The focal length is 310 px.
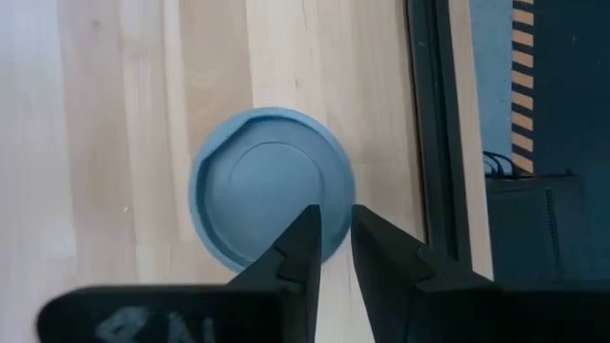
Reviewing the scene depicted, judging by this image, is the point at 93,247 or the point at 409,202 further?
the point at 93,247

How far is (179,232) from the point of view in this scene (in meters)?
0.209

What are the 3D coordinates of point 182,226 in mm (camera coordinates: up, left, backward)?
(-39, 83, -209)

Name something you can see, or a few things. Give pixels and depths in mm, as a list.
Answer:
- grey-topped can (272, 186): 124 mm

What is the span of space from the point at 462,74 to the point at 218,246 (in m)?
0.154

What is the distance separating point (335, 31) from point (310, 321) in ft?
0.573

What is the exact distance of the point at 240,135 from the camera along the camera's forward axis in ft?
0.409

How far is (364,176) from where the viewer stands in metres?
0.189

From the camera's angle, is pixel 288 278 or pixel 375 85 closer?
pixel 288 278

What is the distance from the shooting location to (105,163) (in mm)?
219

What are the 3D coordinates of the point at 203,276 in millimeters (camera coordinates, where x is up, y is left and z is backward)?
(-72, 68, -206)

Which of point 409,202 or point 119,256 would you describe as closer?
point 409,202

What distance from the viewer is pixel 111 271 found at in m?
0.217

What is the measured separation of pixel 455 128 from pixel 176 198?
0.179m

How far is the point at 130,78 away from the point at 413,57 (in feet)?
0.626

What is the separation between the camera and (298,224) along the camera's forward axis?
87 millimetres

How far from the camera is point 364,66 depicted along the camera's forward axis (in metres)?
0.190

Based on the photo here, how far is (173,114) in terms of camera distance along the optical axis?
21.1cm
